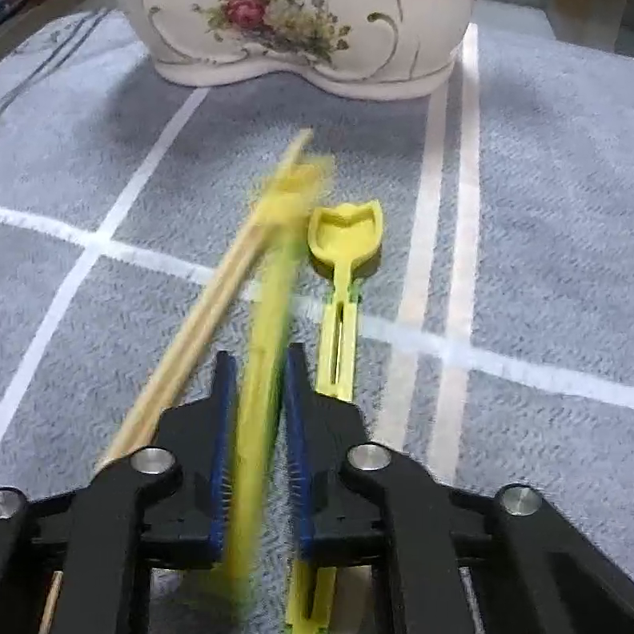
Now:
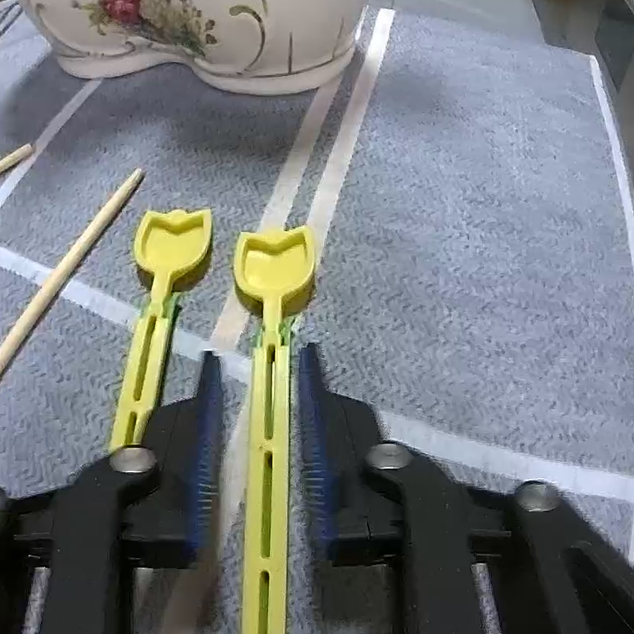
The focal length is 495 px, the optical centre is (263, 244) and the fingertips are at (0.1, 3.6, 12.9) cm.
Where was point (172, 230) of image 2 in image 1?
[341, 223]
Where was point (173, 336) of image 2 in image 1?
[358, 320]
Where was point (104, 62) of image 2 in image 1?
[213, 70]
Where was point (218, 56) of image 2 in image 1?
[345, 62]
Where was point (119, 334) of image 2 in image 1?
[301, 325]
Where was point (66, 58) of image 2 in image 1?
[170, 65]
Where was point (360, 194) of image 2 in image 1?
[496, 186]
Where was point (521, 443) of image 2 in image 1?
out of view
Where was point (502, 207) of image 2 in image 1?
[611, 194]
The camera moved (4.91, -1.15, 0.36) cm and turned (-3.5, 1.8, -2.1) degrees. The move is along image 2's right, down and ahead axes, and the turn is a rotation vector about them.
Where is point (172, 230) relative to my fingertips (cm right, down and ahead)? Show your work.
Same point in image 1: (341, 223)
Lens distortion: small
Corrected for the turn = (341, 223) rotated by (3.5, -1.8, 2.1) degrees = (327, 195)
Parallax in x = 327 − 172 = 155 px
Pixels from centre = 327 − 263 = 64 px
Depth = (focal length × move right − pixels from centre × move ahead) ÷ parallax = (495 × 4.91 − 64 × 0.36) ÷ 155 = (2430.45 − 23.04) ÷ 155 = 2407.41 ÷ 155 = 15.5 cm
Right of the camera = (x − centre x) × depth ÷ focal length = (172 − 263) × 15.5 ÷ 495 = -2.8 cm
Down from the camera = (y − centre y) × depth ÷ focal length = (230 − 244) × 15.5 ÷ 495 = -0.4 cm
Offset = (right, down, depth) − fingertips = (-2.8, -0.4, 15.5) − (0.1, 3.6, 12.9) = (-2.9, -4.0, 2.6) cm
Between the fingers? no
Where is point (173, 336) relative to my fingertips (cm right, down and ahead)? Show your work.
Same point in image 1: (358, 320)
Lens distortion: small
Corrected for the turn = (358, 320) rotated by (3.5, -1.8, 2.1) degrees = (339, 292)
Parallax in x = 339 − 173 = 166 px
Pixels from centre = 339 − 263 = 76 px
Depth = (focal length × move right − pixels from centre × move ahead) ÷ parallax = (495 × 4.91 − 76 × 0.36) ÷ 166 = (2430.45 − 27.36) ÷ 166 = 2403.09 ÷ 166 = 14.5 cm
Right of the camera = (x − centre x) × depth ÷ focal length = (173 − 263) × 14.5 ÷ 495 = -2.6 cm
Down from the camera = (y − centre y) × depth ÷ focal length = (336 − 244) × 14.5 ÷ 495 = 2.7 cm
Offset = (right, down, depth) − fingertips = (-2.6, 2.7, 14.5) − (0.1, 3.6, 12.9) = (-2.7, -0.9, 1.6) cm
Between the fingers? no
